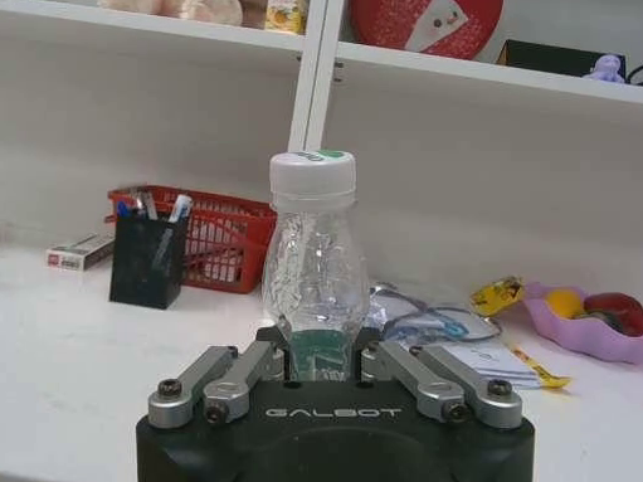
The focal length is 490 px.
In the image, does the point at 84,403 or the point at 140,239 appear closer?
the point at 84,403

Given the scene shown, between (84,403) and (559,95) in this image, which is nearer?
(84,403)

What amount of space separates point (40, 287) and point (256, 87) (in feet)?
1.458

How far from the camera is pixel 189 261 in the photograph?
2.228ft

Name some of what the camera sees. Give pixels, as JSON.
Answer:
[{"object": "small clear bottle", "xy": [316, 261]}]

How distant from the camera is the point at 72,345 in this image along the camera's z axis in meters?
0.464

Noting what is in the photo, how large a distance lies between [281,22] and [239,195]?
325mm

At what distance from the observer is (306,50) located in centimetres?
56.1

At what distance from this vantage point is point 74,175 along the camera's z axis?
82.9 centimetres

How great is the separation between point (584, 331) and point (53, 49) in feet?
3.015

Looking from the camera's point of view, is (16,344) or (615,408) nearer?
(16,344)

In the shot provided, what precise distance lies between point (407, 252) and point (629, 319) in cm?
33.1

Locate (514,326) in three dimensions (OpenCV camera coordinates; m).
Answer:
(0.291, 0.129, 0.768)

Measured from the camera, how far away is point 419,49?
2.325ft

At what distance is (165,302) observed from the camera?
0.588 metres

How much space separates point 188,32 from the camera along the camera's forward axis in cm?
55.9

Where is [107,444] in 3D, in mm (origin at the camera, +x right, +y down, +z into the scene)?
(-151, 143, 340)

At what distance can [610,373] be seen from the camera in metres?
0.646
